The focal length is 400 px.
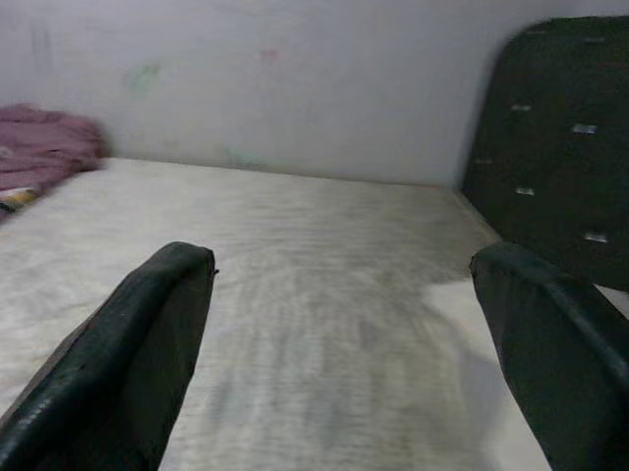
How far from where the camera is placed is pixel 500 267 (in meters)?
0.090

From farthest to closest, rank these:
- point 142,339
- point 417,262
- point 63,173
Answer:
point 63,173 > point 417,262 > point 142,339

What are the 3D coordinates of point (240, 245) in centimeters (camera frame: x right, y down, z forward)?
(-17.1, 3.4, 90.5)

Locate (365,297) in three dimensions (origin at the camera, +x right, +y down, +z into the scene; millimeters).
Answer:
(97, 131, 778)

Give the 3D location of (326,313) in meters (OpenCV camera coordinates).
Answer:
(0.020, 0.151, 0.725)

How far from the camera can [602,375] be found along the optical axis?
2.40 inches

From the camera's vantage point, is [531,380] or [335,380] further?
[335,380]

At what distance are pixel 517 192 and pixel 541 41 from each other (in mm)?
371

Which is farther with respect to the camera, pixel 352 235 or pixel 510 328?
pixel 352 235

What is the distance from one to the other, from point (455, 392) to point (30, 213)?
1.012 m

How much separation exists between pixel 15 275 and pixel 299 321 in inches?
21.52

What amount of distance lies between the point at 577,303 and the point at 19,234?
107.2 centimetres

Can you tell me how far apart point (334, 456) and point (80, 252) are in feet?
2.172

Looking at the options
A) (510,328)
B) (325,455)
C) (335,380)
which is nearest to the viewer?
(510,328)

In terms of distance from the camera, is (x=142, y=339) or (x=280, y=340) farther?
(x=280, y=340)

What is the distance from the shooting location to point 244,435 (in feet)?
1.642

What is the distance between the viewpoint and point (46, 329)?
633 millimetres

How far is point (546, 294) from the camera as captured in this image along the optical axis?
74mm

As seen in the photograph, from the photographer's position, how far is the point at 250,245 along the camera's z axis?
908mm

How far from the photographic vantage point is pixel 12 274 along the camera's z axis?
2.465ft

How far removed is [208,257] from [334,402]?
0.521m

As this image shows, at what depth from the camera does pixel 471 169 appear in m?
1.259

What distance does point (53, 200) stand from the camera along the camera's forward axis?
1.033 meters
